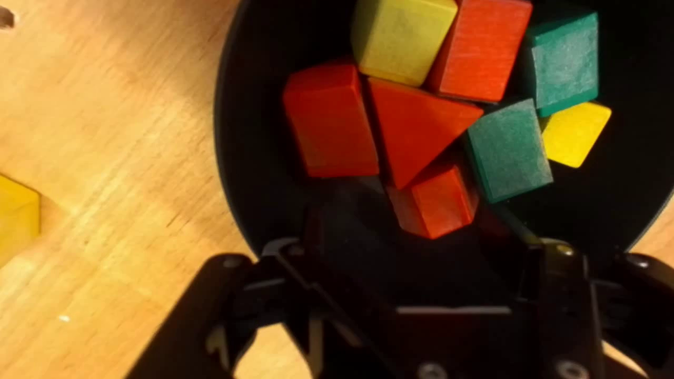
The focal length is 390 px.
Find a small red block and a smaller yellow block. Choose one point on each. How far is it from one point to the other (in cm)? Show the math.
Small red block: at (324, 104), depth ≈ 13.9 cm
Smaller yellow block: at (574, 127), depth ≈ 15.6 cm
Gap across the image ≈ 10.1 cm
Depth gap = 15.6 − 13.9 = 1.7 cm
Distance = √(gap across the image² + depth gap²) = √(10.1² + 1.7²) = 10.2 cm
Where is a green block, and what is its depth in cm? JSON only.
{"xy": [506, 150], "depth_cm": 14.9}
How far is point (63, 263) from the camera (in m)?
0.212
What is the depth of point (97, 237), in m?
0.207
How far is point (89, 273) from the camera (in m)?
0.215
